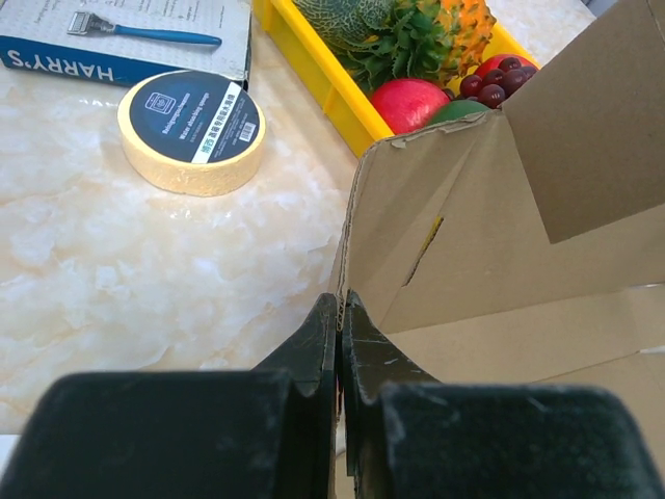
The width across the tape roll at (x=192, y=129) works out to 10.3 cm.
From the lens, the yellow fruit tray at (x=345, y=104) is about 35.9 cm away.
